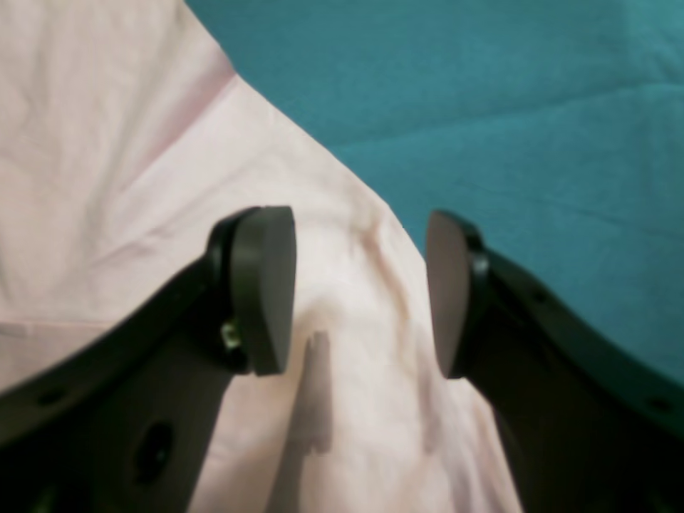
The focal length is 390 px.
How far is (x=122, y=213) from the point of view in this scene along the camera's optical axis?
0.657 ft

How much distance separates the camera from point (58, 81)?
21.3 centimetres

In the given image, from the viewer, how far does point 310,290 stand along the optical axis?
18.6 cm

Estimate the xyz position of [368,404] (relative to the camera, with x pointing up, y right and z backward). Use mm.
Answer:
(-68, 12, -178)

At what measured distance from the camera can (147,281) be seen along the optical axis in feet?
0.643

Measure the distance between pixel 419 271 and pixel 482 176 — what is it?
5.5 centimetres

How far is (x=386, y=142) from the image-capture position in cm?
19.0

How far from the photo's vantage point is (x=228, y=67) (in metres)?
0.203

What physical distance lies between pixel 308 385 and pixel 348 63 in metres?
0.158

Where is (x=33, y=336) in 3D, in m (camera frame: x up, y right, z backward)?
(-0.040, -0.153, -0.199)

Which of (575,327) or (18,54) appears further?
(18,54)

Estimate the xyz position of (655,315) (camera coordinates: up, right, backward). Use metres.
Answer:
(-0.027, 0.141, -0.169)

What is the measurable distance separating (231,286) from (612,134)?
0.188 m

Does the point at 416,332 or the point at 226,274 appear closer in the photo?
the point at 226,274

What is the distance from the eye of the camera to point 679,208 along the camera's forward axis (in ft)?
0.559

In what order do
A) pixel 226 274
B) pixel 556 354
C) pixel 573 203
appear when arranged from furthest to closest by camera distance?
pixel 573 203 > pixel 226 274 > pixel 556 354

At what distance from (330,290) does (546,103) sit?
0.136 m

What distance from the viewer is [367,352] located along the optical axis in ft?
0.593

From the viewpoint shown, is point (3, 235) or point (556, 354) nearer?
point (556, 354)

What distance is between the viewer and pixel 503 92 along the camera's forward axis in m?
0.185

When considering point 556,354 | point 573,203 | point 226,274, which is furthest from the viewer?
point 573,203

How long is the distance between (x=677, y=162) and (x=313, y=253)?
6.85 inches

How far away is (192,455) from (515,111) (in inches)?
7.44
